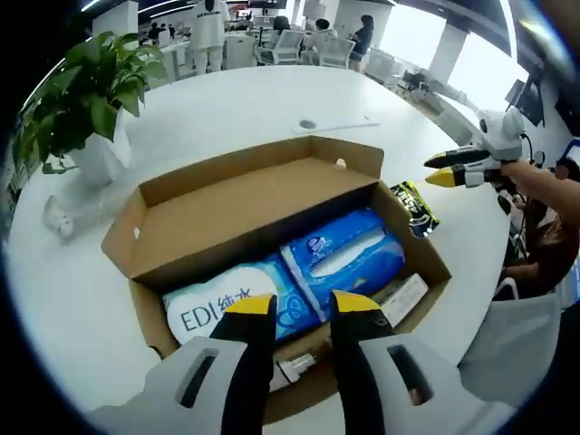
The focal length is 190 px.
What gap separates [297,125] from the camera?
42.1 centimetres

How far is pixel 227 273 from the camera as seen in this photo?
162 millimetres

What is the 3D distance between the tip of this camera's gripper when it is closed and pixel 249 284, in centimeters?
5.3

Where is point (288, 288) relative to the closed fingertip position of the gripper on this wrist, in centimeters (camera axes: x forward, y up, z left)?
(4.6, -2.4, 0.7)

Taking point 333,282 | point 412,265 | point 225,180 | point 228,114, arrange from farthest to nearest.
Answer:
point 228,114
point 225,180
point 412,265
point 333,282

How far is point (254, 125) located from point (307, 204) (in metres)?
0.302

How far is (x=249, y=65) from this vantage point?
2.258 m

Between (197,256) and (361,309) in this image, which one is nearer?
(361,309)

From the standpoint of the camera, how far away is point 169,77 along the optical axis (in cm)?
175.9

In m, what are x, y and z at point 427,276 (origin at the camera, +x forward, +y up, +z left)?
(0.184, -0.082, -0.156)

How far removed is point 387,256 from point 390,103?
2.434 feet

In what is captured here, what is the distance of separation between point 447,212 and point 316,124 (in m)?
0.377

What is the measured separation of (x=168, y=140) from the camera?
34.2 cm

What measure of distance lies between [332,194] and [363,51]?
3150 mm

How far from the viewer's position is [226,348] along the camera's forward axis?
0.183ft

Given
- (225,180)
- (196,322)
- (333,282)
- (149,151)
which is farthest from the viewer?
(149,151)

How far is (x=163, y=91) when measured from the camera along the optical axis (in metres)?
0.510

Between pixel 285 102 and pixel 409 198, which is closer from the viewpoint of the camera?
pixel 409 198

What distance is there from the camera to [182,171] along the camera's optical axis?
0.776ft

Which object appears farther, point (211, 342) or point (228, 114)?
point (228, 114)

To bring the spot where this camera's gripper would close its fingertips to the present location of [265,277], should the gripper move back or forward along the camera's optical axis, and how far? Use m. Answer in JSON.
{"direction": "forward", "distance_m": 0.037}

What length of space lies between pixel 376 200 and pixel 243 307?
0.200 m

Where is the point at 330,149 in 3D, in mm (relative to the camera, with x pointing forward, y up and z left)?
(293, 97, -51)

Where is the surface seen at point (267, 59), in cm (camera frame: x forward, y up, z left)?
(213.7, 218.5, 44.3)

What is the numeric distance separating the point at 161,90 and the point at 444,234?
3.395ft

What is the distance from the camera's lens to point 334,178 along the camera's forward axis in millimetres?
239

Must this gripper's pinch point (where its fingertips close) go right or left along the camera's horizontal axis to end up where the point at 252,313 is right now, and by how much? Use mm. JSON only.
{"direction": "left", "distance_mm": 21}
